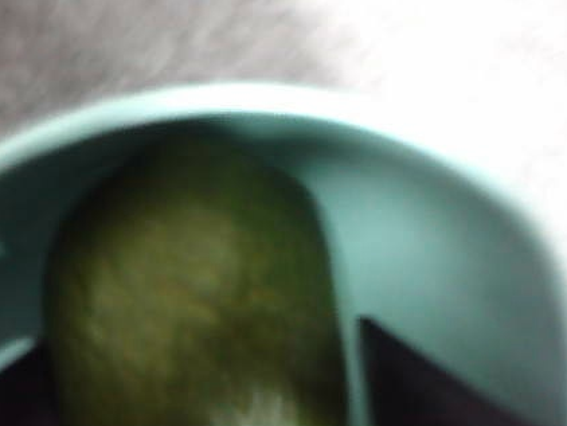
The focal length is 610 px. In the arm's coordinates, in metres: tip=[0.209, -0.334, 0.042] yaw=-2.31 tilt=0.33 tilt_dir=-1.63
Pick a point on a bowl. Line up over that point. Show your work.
Bowl: at (452, 229)
Spot straight below the gripper: (224, 335)
Error right in the picture ~ 0.066 m
Error up in the picture ~ 0.013 m
Picture right, in the arm's axes = (cos(yaw), sin(yaw)) = (cos(-2.31), sin(-2.31)) = (-0.674, -0.739)
Picture up, in the arm's axes = (-sin(yaw), cos(yaw)) = (0.739, -0.674)
Move = error right * picture right + error up * picture up = 0.066 * (-0.674, -0.739) + 0.013 * (0.739, -0.674) = (-0.035, -0.058) m
Goal = tip + move = (0.209, -0.334) + (-0.035, -0.058) = (0.174, -0.392) m
Length of the move = sqrt((-0.035)**2 + (-0.058)**2) = 0.068 m
Lined up to begin with (within 0.02 m)? 0.068 >= 0.02, so no
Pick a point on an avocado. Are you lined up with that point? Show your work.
Avocado: at (195, 323)
Spot straight below the gripper: (224, 335)
Error right in the picture ~ -0.013 m
Error up in the picture ~ 0.015 m
Picture right, in the arm's axes = (cos(yaw), sin(yaw)) = (cos(-2.31), sin(-2.31)) = (-0.674, -0.739)
Picture up, in the arm's axes = (-sin(yaw), cos(yaw)) = (0.739, -0.674)
Move = error right * picture right + error up * picture up = -0.013 * (-0.674, -0.739) + 0.015 * (0.739, -0.674) = (0.020, -0.001) m
Goal = tip + move = (0.209, -0.334) + (0.020, -0.001) = (0.229, -0.335) m
Length of the move = sqrt(0.020**2 + (-0.001)**2) = 0.02002 m
Lined up (within 0.02 m)? 0.02002 >= 0.02, so no
